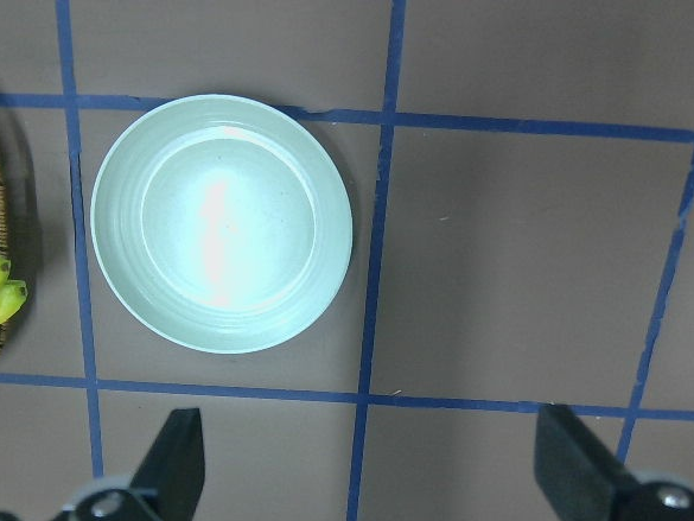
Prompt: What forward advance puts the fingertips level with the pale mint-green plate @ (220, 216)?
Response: 280 mm

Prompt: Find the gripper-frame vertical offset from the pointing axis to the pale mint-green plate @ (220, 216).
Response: 33 mm up

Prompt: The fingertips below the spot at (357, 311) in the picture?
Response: Yes

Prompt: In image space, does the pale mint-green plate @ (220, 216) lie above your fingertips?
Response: Yes

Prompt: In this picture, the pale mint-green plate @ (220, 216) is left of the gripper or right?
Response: Left

